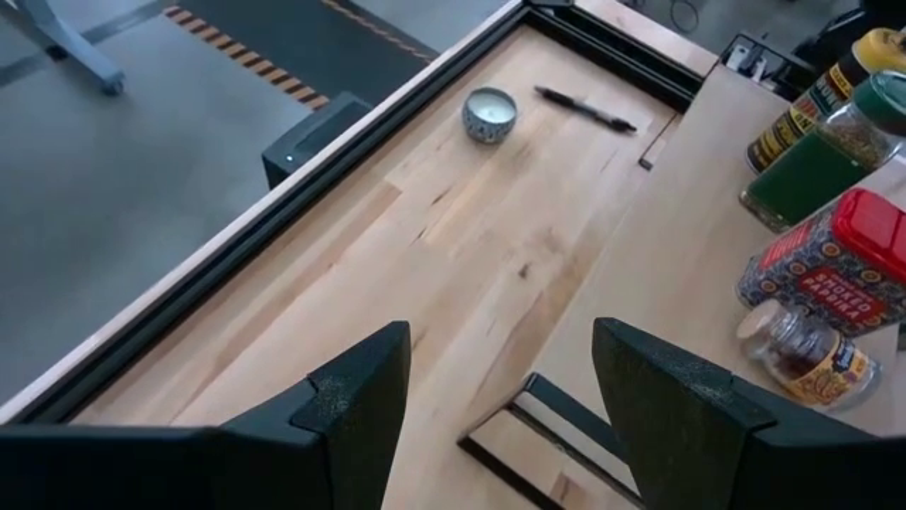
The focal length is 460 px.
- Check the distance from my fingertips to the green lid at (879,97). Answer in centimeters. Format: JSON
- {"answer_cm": 30.2}
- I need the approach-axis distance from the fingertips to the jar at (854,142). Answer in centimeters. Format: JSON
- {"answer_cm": 19.2}
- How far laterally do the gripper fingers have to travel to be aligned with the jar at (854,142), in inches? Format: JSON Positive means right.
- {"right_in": 9.3}
